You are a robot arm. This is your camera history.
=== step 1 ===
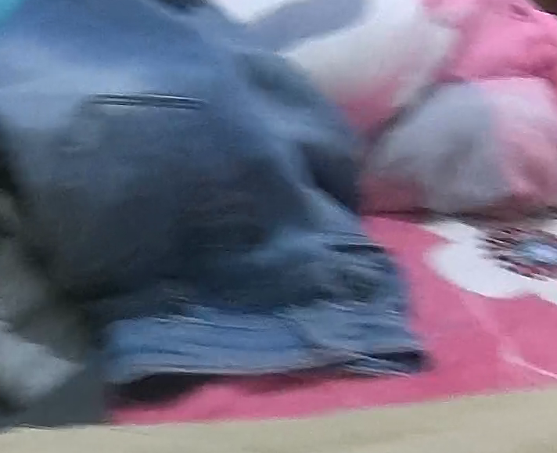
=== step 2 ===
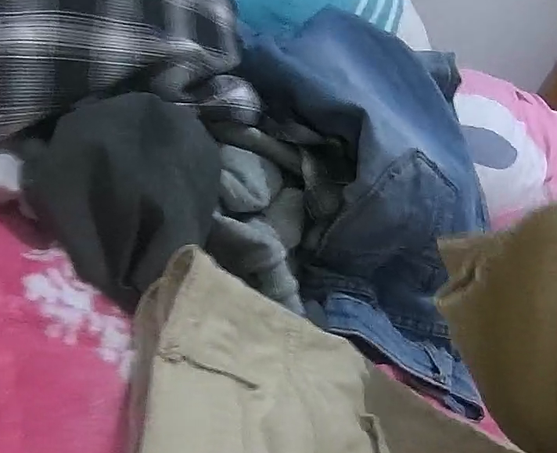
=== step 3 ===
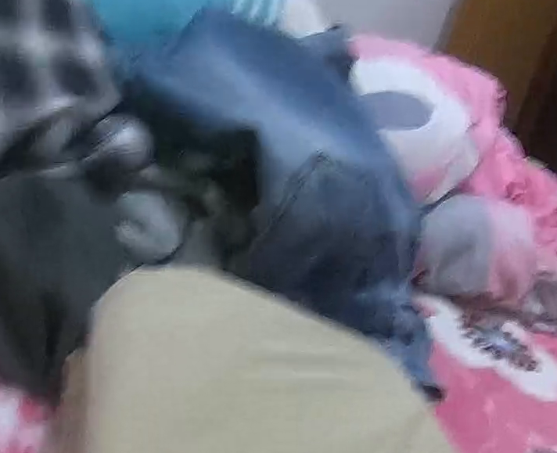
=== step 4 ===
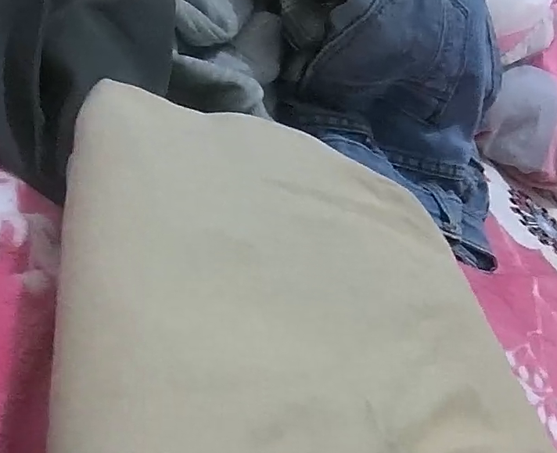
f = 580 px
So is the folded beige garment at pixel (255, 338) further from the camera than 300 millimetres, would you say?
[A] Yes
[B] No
[B] No
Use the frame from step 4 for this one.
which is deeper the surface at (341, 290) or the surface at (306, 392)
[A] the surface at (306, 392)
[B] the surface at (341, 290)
[B] the surface at (341, 290)
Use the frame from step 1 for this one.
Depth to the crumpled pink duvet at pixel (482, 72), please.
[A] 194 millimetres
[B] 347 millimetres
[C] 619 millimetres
[C] 619 millimetres
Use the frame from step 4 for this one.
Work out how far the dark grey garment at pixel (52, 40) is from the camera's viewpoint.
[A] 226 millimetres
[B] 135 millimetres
[A] 226 millimetres
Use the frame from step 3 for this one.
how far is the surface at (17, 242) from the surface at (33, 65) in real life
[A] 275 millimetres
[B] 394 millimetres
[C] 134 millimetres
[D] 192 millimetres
[C] 134 millimetres
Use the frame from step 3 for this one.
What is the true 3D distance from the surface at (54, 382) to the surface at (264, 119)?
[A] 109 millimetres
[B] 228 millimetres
[B] 228 millimetres
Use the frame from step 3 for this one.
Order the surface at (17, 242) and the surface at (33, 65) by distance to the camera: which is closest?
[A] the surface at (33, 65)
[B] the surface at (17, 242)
[B] the surface at (17, 242)
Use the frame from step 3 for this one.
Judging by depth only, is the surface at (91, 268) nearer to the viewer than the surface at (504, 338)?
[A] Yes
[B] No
[A] Yes
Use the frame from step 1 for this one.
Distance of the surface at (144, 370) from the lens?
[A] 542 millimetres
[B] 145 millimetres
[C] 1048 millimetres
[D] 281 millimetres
[D] 281 millimetres
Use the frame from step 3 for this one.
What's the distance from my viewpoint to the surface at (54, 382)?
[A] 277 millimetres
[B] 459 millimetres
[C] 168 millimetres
[A] 277 millimetres
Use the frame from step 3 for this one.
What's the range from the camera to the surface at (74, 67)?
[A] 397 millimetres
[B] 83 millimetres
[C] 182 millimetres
[A] 397 millimetres
